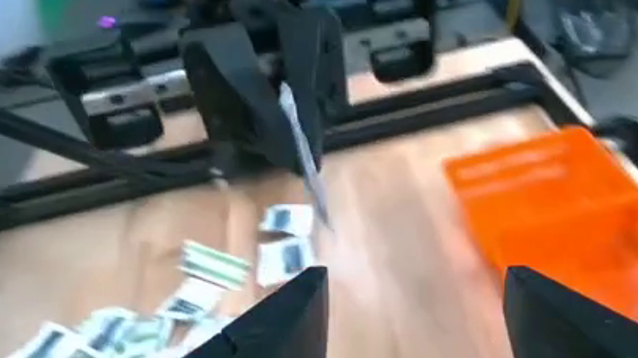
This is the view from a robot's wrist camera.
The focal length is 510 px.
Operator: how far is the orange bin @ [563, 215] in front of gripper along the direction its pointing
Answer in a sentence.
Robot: Along the tool axis, the orange bin @ [563, 215] sits beyond the tool tip by 0.308 m.
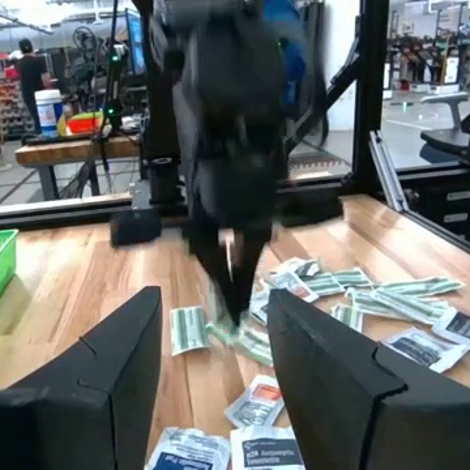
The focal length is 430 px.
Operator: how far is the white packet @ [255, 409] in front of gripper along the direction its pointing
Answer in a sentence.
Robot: Along the tool axis, the white packet @ [255, 409] sits beyond the tool tip by 0.161 m.
